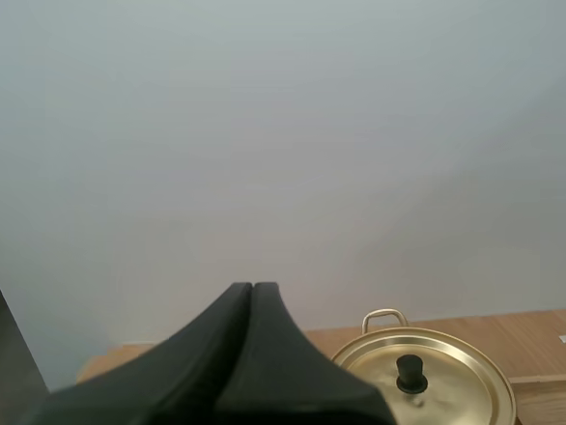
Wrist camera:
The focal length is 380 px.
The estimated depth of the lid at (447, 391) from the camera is 32.7 cm.
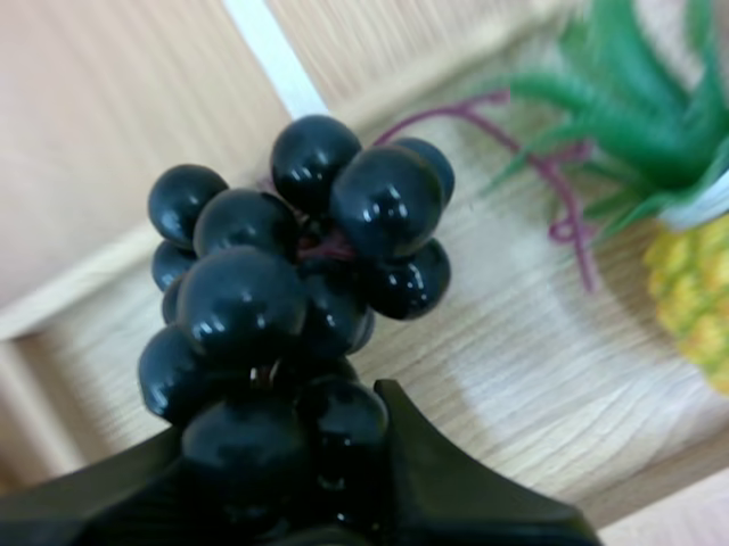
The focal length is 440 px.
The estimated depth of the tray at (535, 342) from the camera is 14.7 cm.
